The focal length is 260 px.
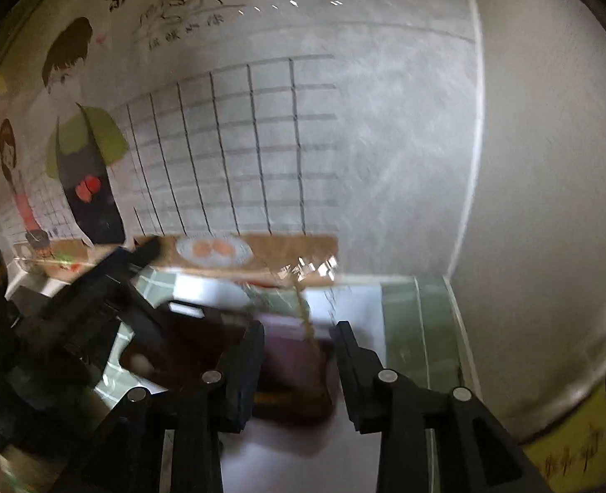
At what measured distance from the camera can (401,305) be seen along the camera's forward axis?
0.285 metres

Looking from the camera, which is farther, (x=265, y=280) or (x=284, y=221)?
(x=265, y=280)

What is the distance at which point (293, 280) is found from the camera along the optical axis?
32.3 cm

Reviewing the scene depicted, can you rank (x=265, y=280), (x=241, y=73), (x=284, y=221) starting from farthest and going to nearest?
(x=265, y=280), (x=284, y=221), (x=241, y=73)

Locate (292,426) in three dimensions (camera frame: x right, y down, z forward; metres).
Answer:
(-0.010, 0.181, 0.211)

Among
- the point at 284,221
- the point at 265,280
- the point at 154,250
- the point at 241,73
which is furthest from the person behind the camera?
the point at 265,280

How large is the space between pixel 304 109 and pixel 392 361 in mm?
275

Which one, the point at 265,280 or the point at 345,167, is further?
the point at 265,280

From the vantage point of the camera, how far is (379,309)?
294 mm

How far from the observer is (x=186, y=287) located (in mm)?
338

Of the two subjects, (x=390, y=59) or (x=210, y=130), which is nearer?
(x=390, y=59)

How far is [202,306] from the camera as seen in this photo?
22.5cm

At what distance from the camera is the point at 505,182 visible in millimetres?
161

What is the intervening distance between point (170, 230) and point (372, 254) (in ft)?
0.879

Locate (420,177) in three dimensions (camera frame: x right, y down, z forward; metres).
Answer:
(0.119, -0.071, 0.235)

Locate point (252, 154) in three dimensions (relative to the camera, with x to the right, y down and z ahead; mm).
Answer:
(-52, -95, 249)

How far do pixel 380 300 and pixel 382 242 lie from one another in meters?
0.071

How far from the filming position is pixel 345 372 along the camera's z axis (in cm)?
8.7

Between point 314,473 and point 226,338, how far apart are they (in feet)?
0.517

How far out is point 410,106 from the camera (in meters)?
0.198

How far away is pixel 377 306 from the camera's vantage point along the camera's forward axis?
0.970 ft

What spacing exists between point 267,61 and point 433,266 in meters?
0.294

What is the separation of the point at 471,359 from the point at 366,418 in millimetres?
211
